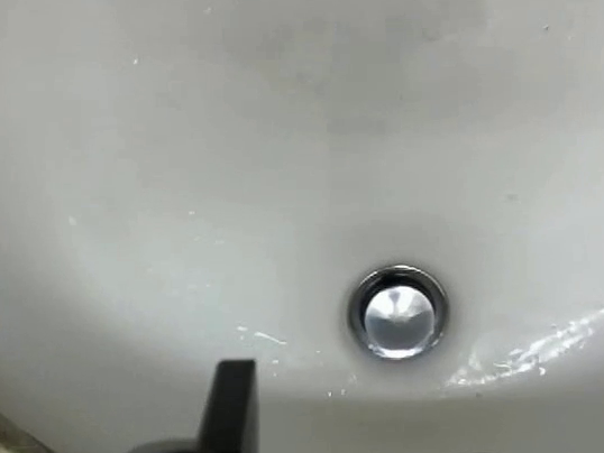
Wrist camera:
Question: Moving the round metal drain near (x=400, y=297) away from the photo's centre by pulling: which side is the puller on, left or right?
Answer: Right

Question: Measuring x from the photo's centre, increasing to the left, is the round metal drain near (x=400, y=297)'s horizontal error positive or negative?
Answer: Negative

